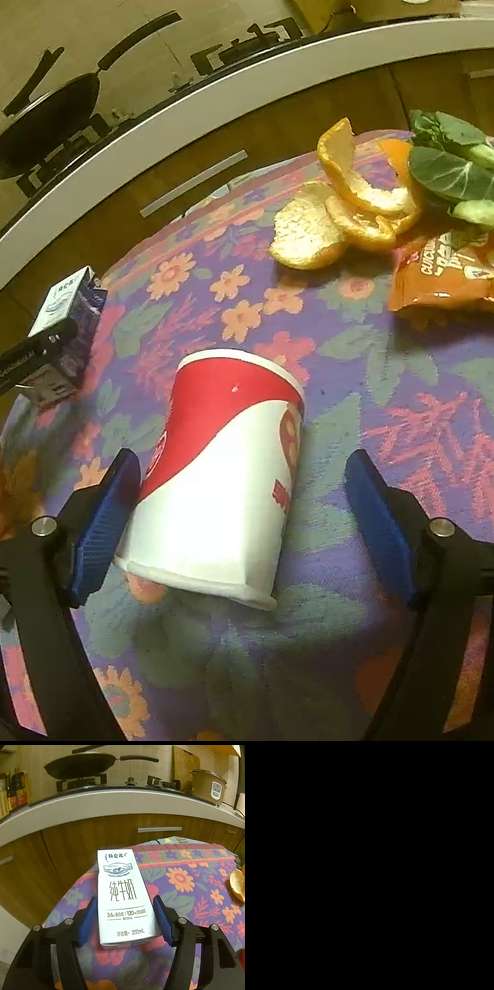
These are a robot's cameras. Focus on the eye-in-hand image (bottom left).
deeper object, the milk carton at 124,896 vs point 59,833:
Point 59,833.
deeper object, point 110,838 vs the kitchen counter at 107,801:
Point 110,838.
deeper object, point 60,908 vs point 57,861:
Point 57,861.
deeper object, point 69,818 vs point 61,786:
Point 61,786.
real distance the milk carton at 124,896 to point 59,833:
8 inches.
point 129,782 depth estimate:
12 inches.
